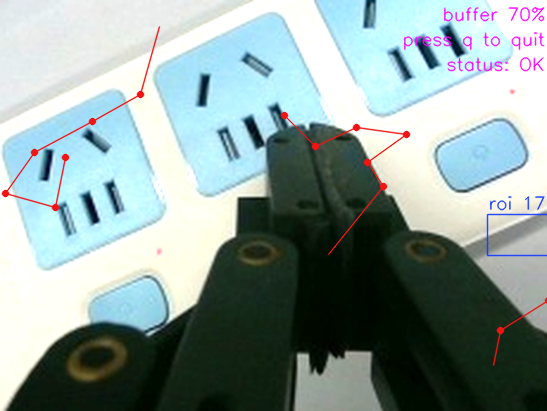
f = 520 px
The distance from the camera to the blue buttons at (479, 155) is 108 millimetres.
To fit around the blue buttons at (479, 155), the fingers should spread 11 millimetres.
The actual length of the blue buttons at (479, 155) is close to 18 millimetres.
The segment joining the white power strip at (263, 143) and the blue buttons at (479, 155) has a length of 46 millimetres.
